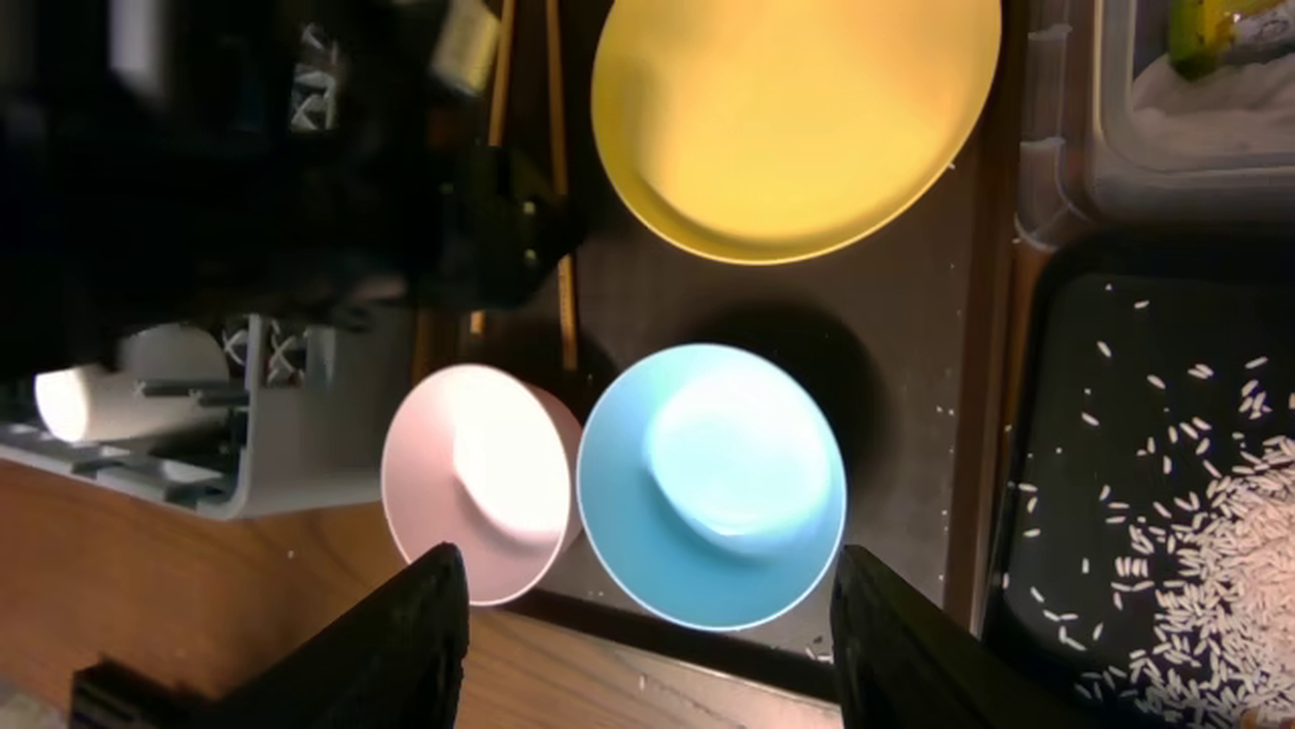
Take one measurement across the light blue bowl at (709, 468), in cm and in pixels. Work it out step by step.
Real size ≈ 12.1 cm
Opposite edges: (611, 386), (812, 588)
Size in the image = √((812 − 611)² + (588 − 386)²) = 285 px
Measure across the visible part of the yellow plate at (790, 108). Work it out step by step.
Real size ≈ 17.4 cm
Opposite edges: (595, 131), (970, 131)
Size in the image = 970 − 595 = 375 px
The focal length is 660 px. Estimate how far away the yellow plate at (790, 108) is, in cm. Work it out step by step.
Distance from the camera = focal length × real size / size in the image = 660 × 17.4 / 375 = 30.6 cm
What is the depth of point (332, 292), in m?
0.233
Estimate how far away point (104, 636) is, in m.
0.553
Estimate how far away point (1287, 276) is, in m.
0.231
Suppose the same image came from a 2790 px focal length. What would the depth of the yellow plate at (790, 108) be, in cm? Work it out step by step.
Distance from the camera = focal length × real size / size in the image = 2790 × 17.4 / 375 = 129.5 cm
